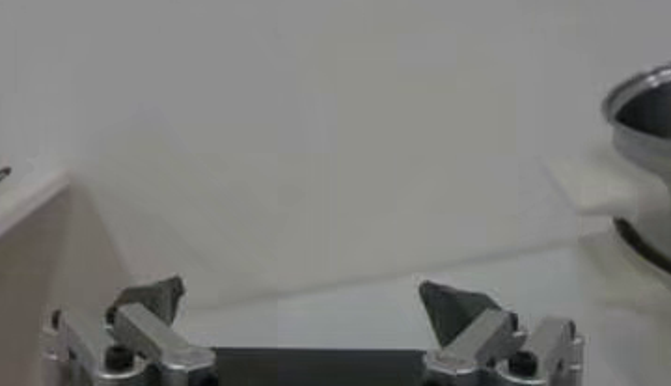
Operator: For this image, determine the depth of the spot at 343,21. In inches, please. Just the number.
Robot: 24.7
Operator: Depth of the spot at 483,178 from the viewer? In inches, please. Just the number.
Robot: 26.7
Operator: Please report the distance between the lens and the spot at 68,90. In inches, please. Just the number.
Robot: 25.7
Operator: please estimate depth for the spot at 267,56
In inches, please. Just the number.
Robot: 25.2
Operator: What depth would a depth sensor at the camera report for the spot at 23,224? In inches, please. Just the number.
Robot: 27.8
